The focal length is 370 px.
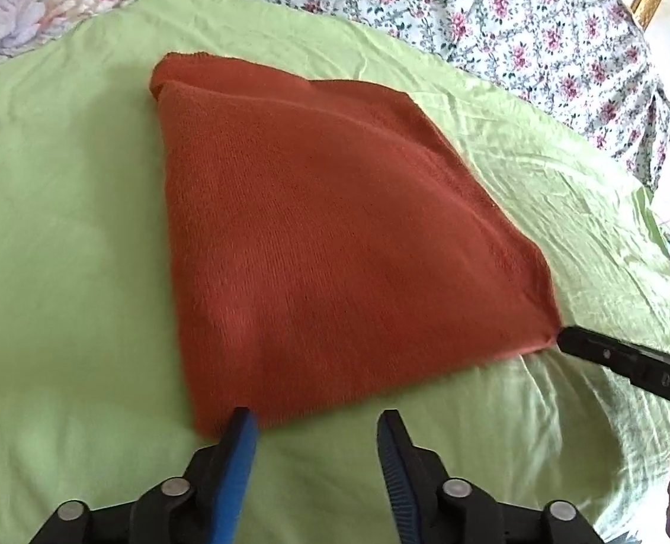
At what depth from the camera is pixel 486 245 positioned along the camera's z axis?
228 mm

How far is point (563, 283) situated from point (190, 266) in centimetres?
29.2

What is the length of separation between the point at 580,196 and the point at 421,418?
0.530 m

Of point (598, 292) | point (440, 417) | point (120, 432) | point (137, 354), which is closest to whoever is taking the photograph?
point (120, 432)

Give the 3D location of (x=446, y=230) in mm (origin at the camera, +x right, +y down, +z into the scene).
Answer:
(69, -27, 222)

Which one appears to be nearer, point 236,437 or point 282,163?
point 236,437

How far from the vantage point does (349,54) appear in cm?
47.9

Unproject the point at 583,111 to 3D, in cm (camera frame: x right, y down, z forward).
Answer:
(58.9, -40.9, 67.1)

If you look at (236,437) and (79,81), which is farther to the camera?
(79,81)

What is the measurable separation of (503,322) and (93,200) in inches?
9.81

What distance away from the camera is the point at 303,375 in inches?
5.42

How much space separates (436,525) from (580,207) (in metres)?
0.541

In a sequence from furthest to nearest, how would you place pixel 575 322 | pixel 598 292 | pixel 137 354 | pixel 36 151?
pixel 598 292
pixel 575 322
pixel 36 151
pixel 137 354

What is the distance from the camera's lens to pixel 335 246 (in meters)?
0.184

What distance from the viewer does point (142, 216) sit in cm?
18.5

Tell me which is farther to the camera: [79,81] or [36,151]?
[79,81]

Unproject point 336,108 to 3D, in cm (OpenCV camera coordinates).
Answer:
(0.3, -14.0, 28.9)

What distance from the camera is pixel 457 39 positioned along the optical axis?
1.880ft

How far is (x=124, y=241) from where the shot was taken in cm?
17.0

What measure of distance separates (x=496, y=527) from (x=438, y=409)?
115 millimetres

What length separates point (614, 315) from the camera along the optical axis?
271 millimetres

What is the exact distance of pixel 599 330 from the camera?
249 mm

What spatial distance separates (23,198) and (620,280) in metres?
0.550
